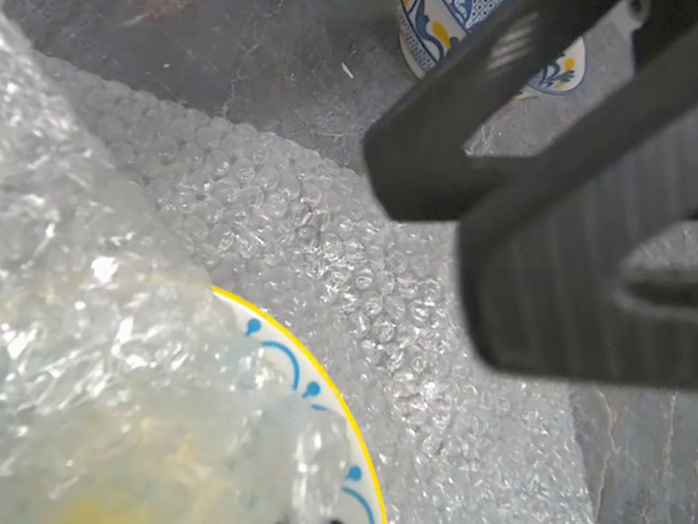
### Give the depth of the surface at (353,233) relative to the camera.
The depth is 9.8 inches.

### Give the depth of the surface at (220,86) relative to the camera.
The depth is 9.1 inches.

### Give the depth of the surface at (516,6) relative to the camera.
The depth is 3.6 inches.

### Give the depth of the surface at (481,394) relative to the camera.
The depth is 10.3 inches.

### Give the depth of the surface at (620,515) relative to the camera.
The depth is 11.5 inches.

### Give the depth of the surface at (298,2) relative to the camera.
The depth is 10.9 inches.

